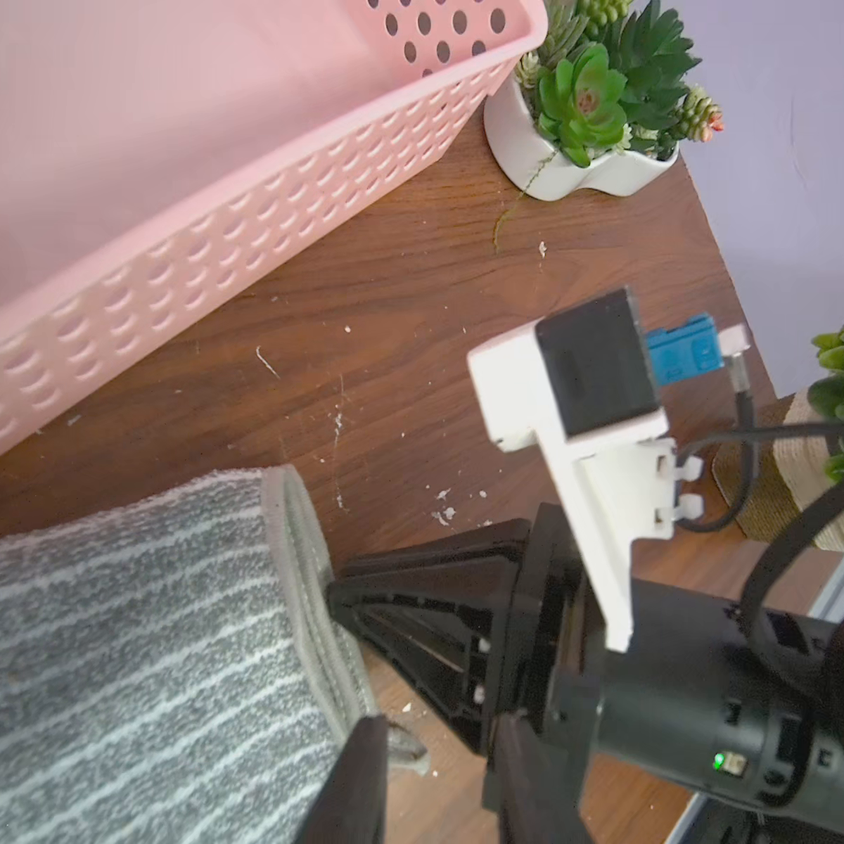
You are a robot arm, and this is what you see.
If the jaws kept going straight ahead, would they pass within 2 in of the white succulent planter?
no

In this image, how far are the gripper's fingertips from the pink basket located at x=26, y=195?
about 9.2 in

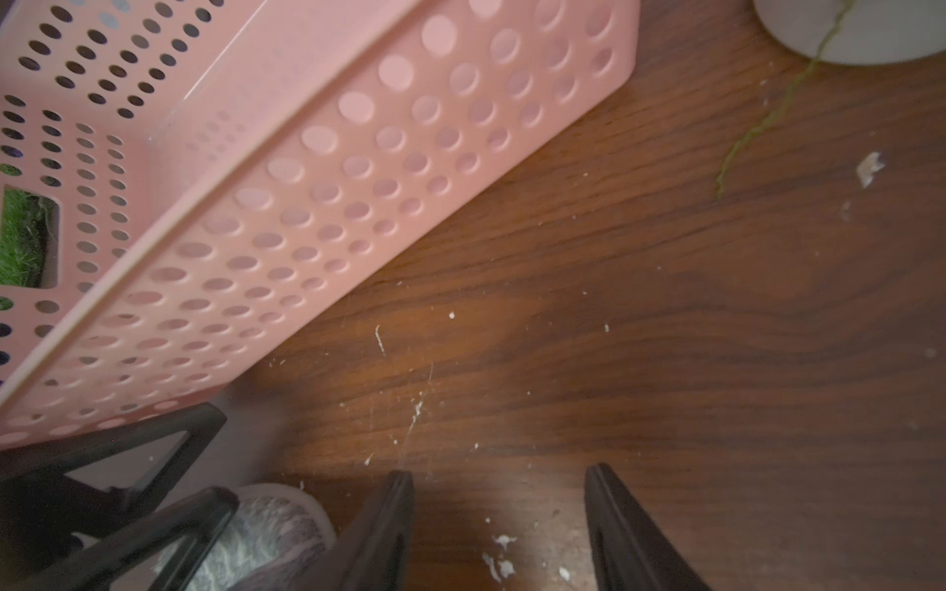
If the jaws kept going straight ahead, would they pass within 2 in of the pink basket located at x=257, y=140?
no

